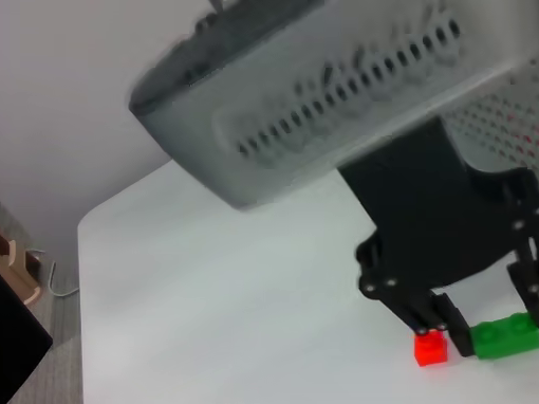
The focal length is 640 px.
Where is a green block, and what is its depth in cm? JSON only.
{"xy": [509, 335], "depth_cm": 31.8}
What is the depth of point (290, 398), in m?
0.37
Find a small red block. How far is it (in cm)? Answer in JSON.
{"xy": [430, 346], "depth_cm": 33.9}
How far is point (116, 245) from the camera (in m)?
0.64
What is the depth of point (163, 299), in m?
0.52
